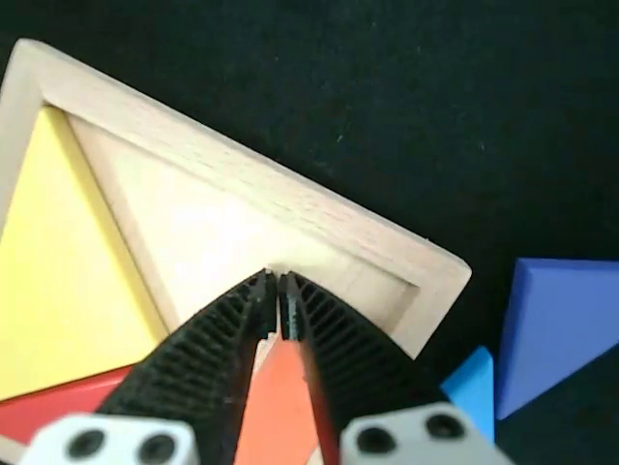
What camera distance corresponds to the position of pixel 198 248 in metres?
0.12

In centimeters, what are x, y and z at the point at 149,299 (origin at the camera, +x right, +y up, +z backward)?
(-4.4, -2.1, -12.5)

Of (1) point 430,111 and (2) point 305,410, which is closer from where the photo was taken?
(1) point 430,111

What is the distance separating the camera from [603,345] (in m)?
0.12

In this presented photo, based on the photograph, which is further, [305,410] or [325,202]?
[305,410]

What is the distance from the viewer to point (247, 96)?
11.0 centimetres

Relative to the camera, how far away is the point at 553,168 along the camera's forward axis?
0.372 ft

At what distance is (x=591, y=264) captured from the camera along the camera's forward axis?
0.12m

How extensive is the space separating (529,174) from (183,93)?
91 millimetres

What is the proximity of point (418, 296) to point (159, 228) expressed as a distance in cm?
7.2

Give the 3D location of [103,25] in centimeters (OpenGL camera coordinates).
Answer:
(-4.8, 4.8, -10.6)

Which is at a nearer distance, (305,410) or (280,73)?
(280,73)

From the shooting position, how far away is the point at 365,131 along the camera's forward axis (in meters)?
0.11

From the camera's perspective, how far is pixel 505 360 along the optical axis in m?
0.12

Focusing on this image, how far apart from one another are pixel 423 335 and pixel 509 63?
0.239ft

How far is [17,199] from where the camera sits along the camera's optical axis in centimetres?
11.3

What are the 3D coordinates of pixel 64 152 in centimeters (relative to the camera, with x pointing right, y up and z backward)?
(-6.0, 1.8, -11.0)

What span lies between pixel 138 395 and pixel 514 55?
0.11 metres

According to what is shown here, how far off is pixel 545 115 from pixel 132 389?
0.373 ft

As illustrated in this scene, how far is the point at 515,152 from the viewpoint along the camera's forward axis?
0.369ft

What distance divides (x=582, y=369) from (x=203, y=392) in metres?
0.11
